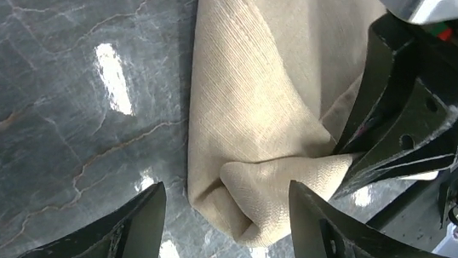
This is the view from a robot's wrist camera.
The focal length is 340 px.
Input: gripper axis vs the beige cloth napkin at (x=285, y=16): inside 20 mm? True or false?
Output: false
Input: What's the approach distance from the fingertips to the beige cloth napkin? Roughly is fine. Use a full sentence.
Output: The forward offset of the beige cloth napkin from the gripper's fingertips along the approach axis is 96 mm.
